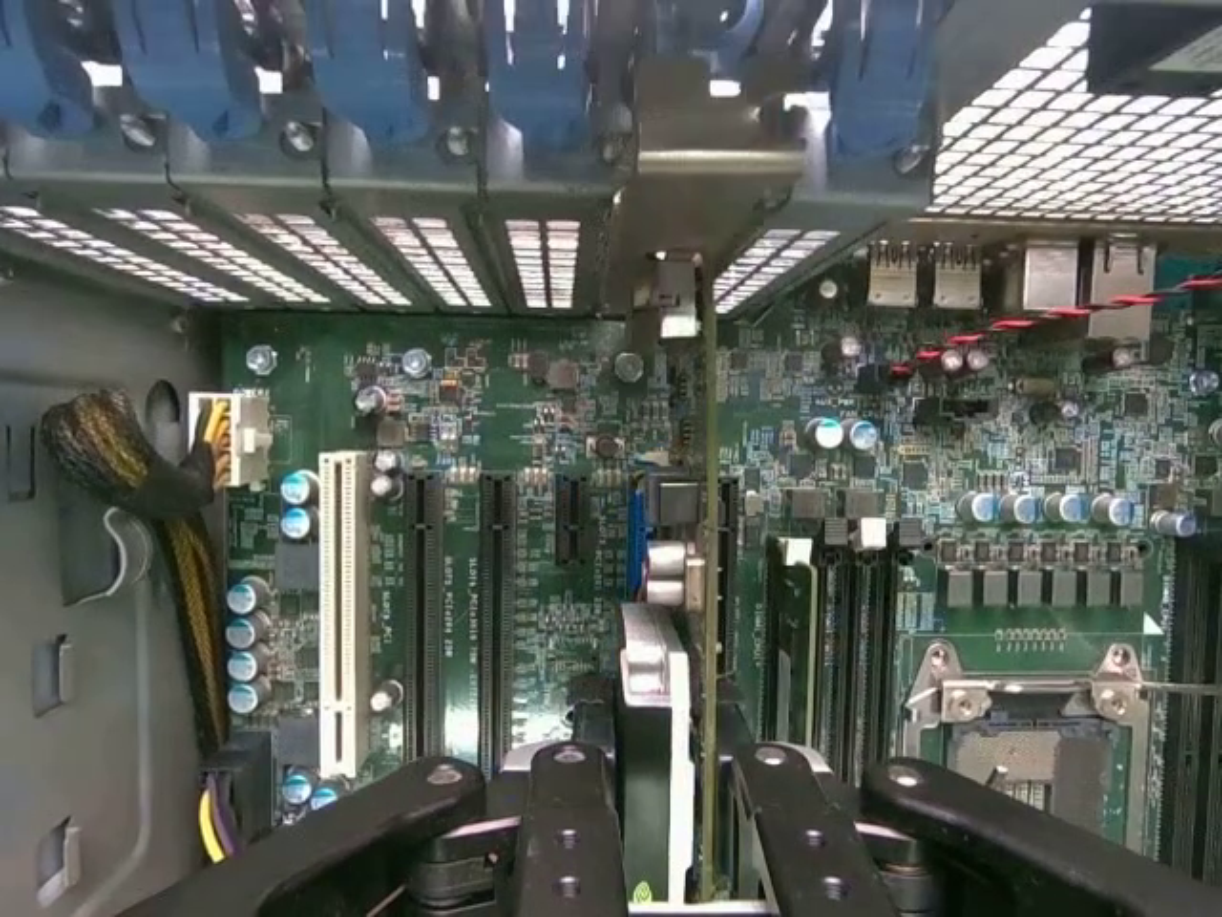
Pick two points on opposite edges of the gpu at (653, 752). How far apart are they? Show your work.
Actual span ≈ 1.2 cm
Endpoints: (617, 752), (690, 752)
Span in the image = 690 − 617 = 73 px
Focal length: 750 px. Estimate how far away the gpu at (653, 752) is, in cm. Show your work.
Distance from the camera = focal length × actual span / span in the image = 750 × 1.2 / 73 = 12.3 cm
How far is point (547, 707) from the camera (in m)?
0.213
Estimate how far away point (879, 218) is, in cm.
11.1
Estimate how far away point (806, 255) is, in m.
0.134
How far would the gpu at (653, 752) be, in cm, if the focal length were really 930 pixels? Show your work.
Distance from the camera = focal length × actual span / span in the image = 930 × 1.2 / 73 = 15.3 cm
